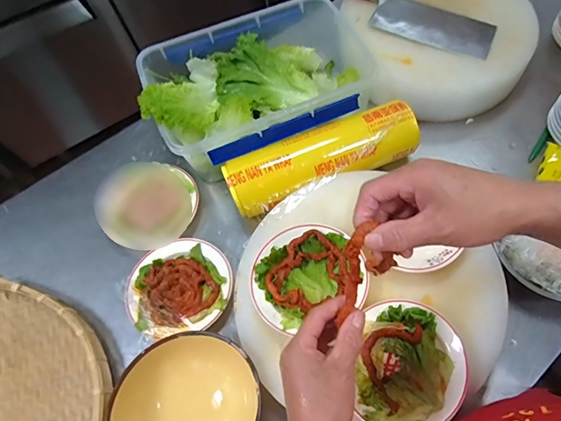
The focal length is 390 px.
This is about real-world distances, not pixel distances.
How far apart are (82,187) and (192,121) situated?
25.7 cm

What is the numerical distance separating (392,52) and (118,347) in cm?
67.0

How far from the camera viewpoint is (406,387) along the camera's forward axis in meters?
0.45

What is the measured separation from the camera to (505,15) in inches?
28.93

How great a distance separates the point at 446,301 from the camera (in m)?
0.51

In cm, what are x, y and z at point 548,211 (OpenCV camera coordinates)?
(18.3, 0.0, 24.4)

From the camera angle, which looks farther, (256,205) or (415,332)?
(256,205)

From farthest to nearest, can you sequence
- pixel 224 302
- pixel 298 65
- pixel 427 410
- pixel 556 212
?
1. pixel 298 65
2. pixel 224 302
3. pixel 427 410
4. pixel 556 212

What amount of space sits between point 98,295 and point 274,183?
1.050ft

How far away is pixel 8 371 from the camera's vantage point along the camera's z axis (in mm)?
618

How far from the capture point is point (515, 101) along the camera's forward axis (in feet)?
2.48

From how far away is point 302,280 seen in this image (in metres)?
0.52

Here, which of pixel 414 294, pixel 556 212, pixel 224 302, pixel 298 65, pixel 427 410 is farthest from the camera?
pixel 298 65

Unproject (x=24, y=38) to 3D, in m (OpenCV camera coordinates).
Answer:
(-0.880, -0.601, 1.580)

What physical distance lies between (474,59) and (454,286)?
45.6cm

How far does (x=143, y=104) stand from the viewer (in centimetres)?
63.2

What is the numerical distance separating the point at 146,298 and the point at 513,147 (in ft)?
2.25

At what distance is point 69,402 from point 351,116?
1.938 ft

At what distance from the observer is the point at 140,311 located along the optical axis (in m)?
0.60

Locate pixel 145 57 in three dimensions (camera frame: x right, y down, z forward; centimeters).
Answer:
(-21.0, -24.3, 68.8)

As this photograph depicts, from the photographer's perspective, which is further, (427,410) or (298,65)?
(298,65)

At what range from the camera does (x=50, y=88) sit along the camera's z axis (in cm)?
169.1

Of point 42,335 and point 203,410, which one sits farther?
point 42,335
